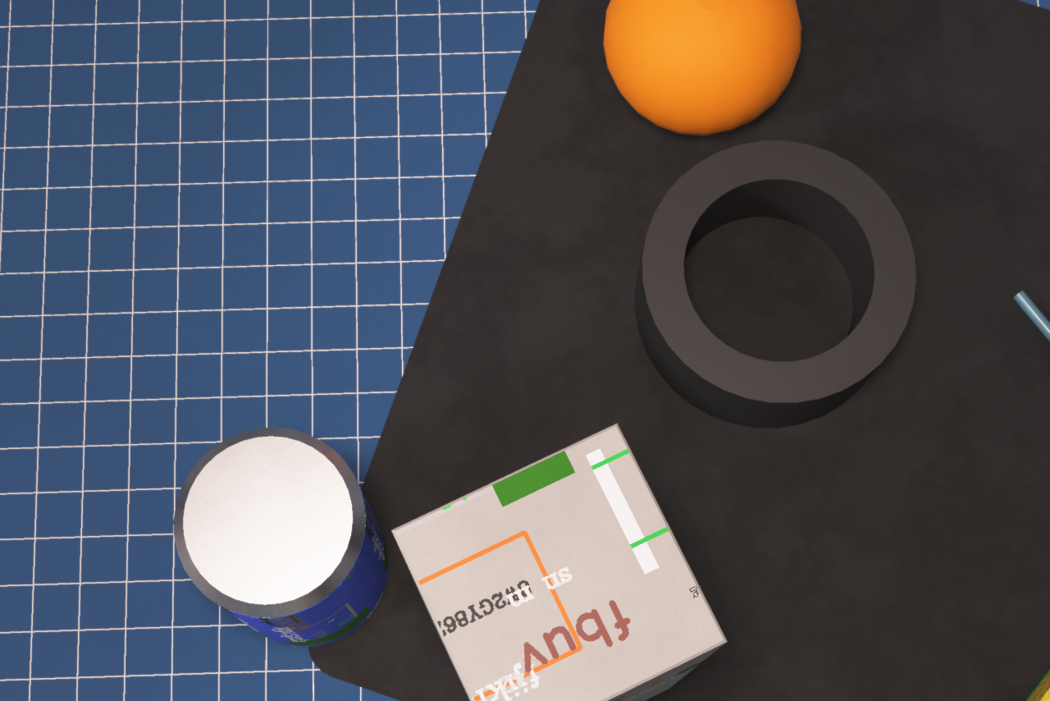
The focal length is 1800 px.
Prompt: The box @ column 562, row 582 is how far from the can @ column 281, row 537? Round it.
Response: About 0.13 m.

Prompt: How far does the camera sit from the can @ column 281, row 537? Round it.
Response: About 0.61 m.

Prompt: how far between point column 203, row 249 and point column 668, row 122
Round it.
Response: About 0.20 m.

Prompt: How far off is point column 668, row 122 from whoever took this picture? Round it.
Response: About 0.74 m.

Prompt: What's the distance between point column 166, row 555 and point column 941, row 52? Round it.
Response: About 0.40 m.

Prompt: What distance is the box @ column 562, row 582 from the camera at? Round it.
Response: About 0.52 m.

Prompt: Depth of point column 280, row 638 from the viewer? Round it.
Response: About 0.69 m.

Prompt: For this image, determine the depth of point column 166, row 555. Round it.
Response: About 0.74 m.

